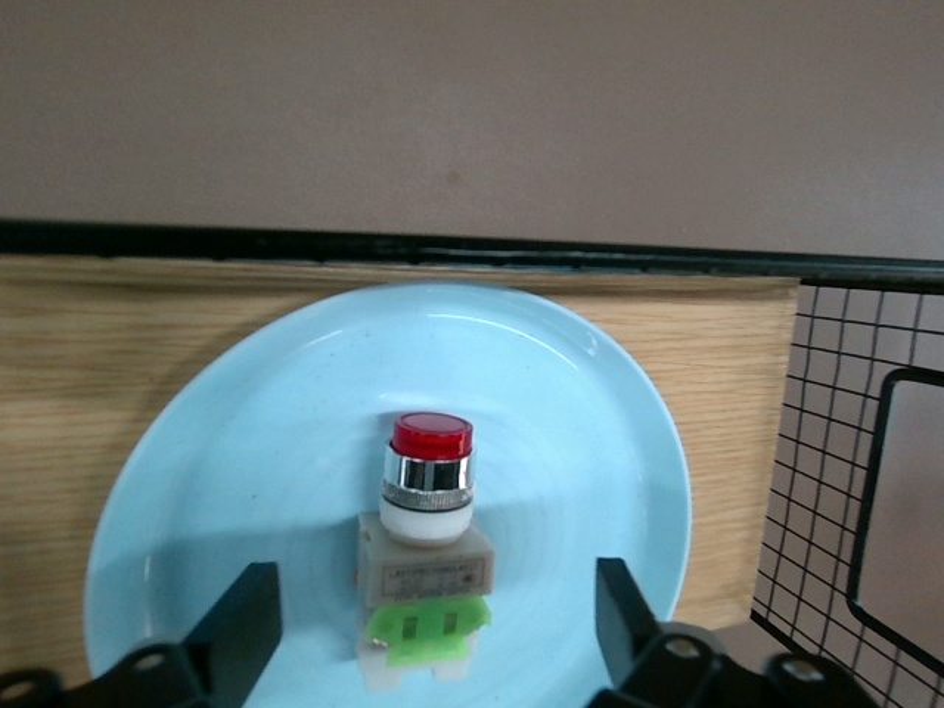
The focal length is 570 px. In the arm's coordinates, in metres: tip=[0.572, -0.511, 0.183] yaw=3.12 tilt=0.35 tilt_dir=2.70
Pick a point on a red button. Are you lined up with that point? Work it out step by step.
Red button: pixel (429, 553)
Going straight down, the gripper lands at: (440, 576)
Error right in the picture ~ -0.002 m
Error up in the picture ~ 0.008 m
Picture right, in the arm's axes = (cos(yaw), sin(yaw)) = (cos(3.12), sin(3.12)) = (-1.000, 0.022)
Picture up, in the arm's axes = (-sin(yaw), cos(yaw)) = (-0.022, -1.000)
Move = error right * picture right + error up * picture up = -0.002 * (-1.000, 0.022) + 0.008 * (-0.022, -1.000) = (0.002, -0.008) m
New position = tip + move = (0.572, -0.511) + (0.002, -0.008) = (0.574, -0.519) m
Distance to move = sqrt(0.002**2 + (-0.008)**2) = 0.008 m
Lined up (within 0.02 m)? 0.008 < 0.02, so yes
